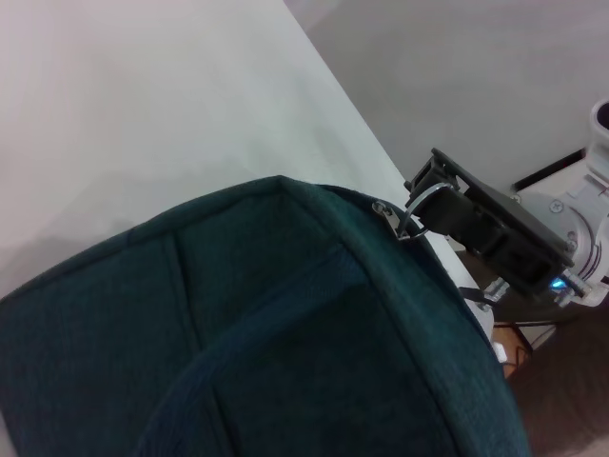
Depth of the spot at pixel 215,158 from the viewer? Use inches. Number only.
19.2
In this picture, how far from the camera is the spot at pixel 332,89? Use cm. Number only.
71.1
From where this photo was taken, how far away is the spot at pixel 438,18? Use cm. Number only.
144.8
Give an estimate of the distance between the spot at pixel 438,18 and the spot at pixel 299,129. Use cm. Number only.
100.0
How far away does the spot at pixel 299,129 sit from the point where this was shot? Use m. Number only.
0.610
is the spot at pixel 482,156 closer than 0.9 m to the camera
Nope.
